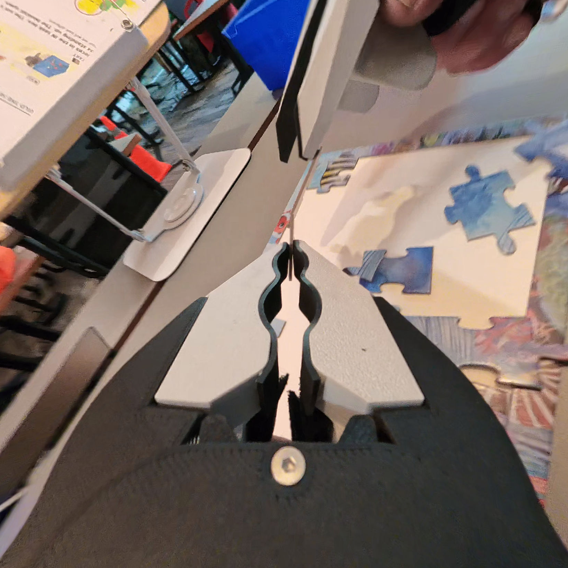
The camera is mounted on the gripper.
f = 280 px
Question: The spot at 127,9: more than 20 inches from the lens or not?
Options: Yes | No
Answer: No

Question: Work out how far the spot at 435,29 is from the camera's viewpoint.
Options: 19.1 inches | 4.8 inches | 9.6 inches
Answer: 4.8 inches

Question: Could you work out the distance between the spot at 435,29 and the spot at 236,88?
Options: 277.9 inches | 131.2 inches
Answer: 131.2 inches

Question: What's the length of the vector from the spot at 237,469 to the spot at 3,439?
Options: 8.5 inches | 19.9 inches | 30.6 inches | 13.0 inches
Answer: 19.9 inches

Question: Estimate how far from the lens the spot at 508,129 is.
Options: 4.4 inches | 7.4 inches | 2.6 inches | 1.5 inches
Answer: 7.4 inches

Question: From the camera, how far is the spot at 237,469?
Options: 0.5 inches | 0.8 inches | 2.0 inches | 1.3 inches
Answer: 2.0 inches

